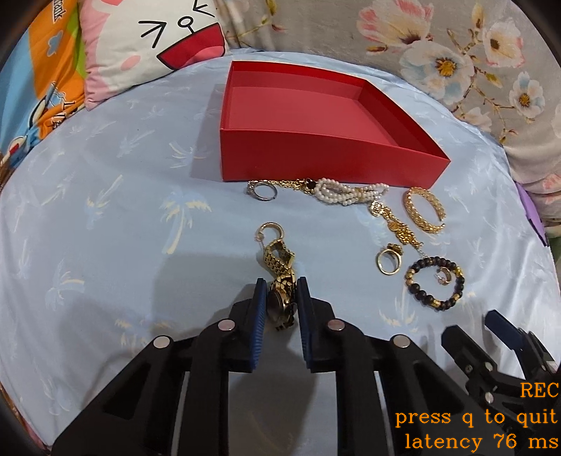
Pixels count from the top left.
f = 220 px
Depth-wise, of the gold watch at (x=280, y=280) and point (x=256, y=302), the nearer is point (x=256, y=302).
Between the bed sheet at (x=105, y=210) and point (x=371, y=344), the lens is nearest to point (x=371, y=344).
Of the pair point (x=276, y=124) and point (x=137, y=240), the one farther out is point (x=276, y=124).
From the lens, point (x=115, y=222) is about 5.3 inches away.
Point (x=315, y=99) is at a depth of 12.0 inches.
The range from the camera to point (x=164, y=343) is 2.5 inches.
